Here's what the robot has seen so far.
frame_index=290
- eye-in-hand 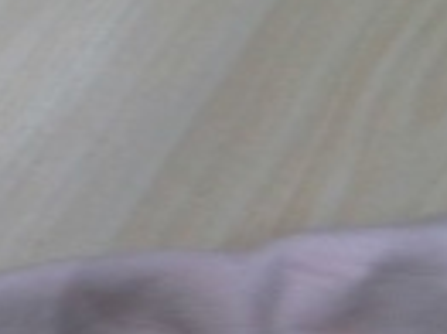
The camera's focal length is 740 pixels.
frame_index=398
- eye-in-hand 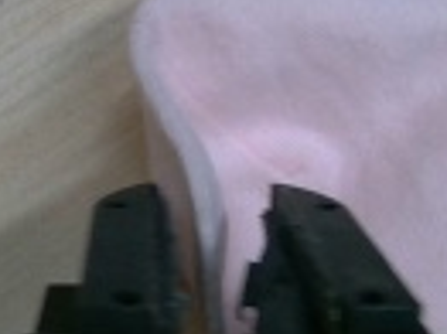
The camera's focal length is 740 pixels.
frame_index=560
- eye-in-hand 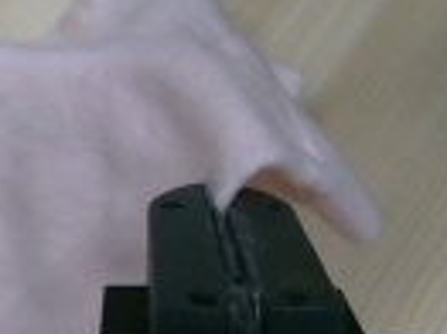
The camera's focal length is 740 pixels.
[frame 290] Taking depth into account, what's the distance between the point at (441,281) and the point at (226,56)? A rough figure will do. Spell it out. Seven centimetres.
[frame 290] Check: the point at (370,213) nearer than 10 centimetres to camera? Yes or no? No.
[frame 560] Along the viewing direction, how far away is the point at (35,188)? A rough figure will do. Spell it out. Thirteen centimetres.
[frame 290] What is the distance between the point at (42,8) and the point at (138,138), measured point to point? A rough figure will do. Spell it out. Four centimetres.
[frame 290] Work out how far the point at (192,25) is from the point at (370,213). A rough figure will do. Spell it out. Six centimetres.
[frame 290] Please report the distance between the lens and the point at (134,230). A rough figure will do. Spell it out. Sixteen centimetres.
